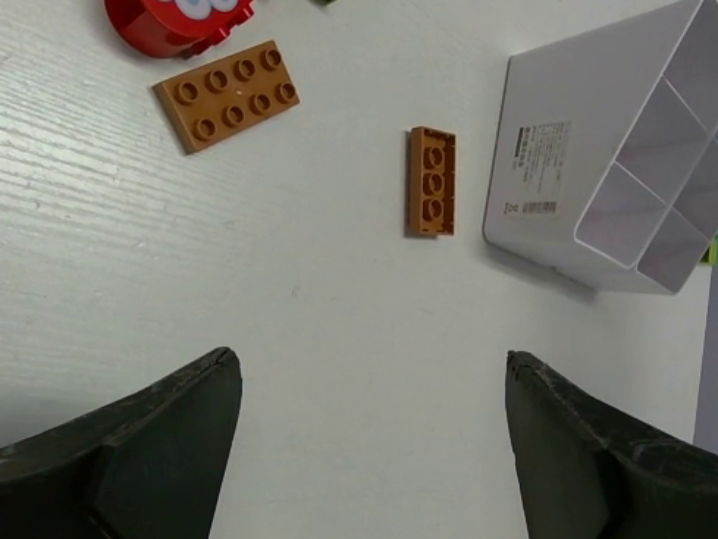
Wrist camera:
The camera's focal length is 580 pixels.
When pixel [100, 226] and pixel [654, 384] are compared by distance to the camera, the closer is pixel [100, 226].
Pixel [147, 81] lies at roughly 0.252m from the camera.
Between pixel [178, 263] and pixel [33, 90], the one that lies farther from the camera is pixel [178, 263].
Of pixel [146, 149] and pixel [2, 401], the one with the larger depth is pixel [146, 149].
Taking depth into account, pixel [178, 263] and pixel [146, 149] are 0.050m apart.
